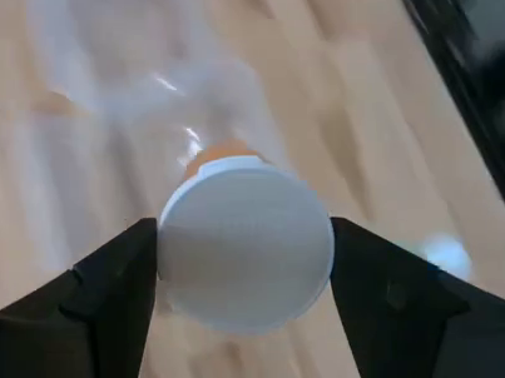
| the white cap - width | 4.4 cm |
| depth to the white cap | 9.7 cm |
